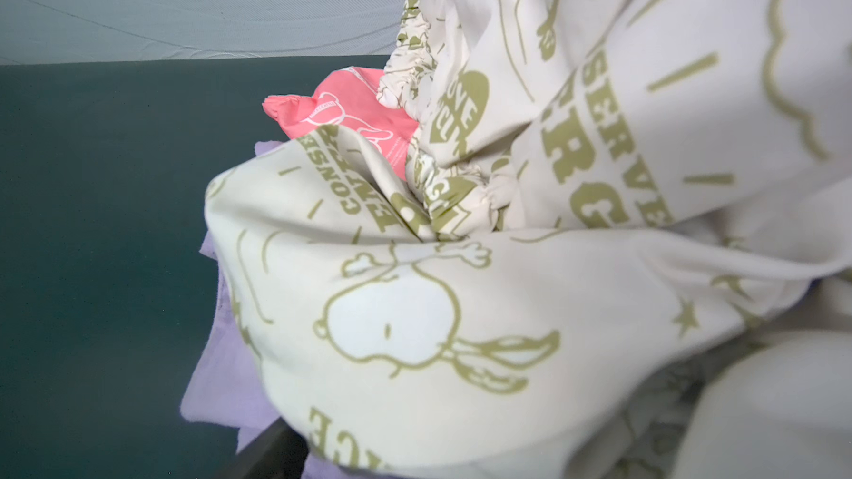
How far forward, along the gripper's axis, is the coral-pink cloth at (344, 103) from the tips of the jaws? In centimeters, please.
19.1 centimetres
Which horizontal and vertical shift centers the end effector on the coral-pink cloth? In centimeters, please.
7.4 centimetres to the left, 6.9 centimetres up
